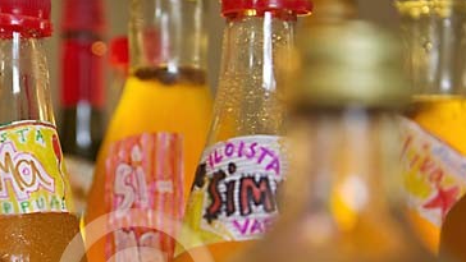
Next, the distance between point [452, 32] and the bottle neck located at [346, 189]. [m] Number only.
0.145

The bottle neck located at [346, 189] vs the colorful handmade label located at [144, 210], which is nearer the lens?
bottle neck

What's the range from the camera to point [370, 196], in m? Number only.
0.522

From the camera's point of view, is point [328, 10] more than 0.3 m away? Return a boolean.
true

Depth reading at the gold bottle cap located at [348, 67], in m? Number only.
0.502

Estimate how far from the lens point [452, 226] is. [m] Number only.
0.621

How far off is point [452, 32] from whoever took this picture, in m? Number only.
0.642

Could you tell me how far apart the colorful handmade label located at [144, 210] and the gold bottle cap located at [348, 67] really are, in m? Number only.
0.206

